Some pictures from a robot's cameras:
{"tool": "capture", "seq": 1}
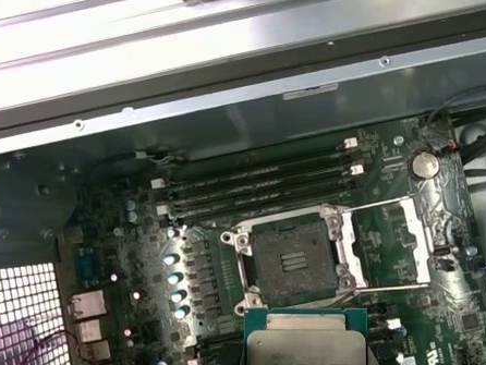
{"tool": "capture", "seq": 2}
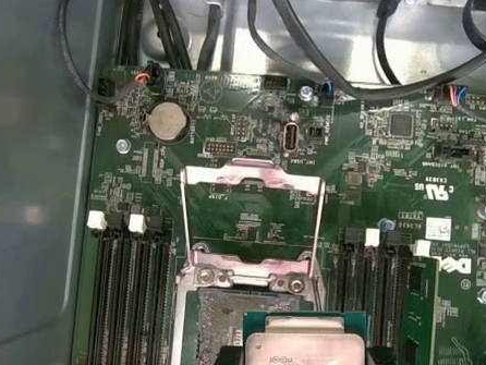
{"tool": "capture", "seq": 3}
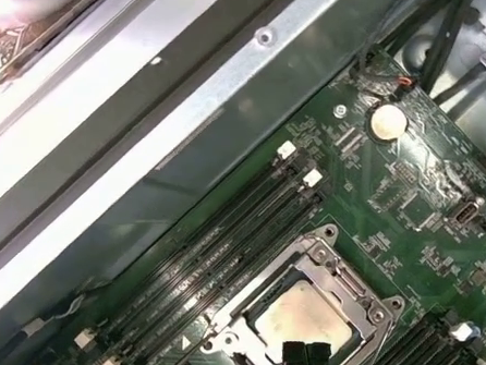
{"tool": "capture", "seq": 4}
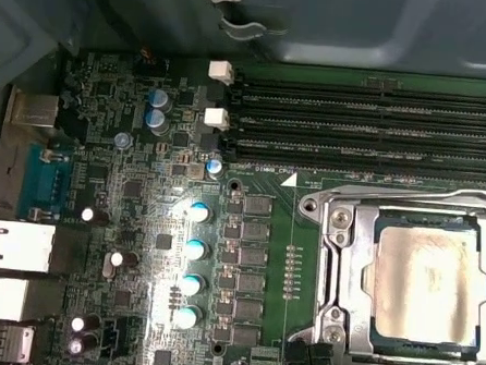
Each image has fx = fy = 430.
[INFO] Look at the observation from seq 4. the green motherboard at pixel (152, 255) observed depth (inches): 7.1
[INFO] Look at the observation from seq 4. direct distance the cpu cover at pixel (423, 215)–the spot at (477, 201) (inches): 1.0
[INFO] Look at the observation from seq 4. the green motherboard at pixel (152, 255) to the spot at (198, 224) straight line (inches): 0.9
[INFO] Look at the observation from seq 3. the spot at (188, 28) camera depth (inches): 4.0
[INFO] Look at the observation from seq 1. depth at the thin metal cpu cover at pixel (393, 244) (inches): 12.6
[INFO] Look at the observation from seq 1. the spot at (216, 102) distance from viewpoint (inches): 7.6
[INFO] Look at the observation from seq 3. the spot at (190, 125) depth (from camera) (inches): 4.0
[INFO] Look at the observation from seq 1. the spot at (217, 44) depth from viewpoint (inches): 14.7
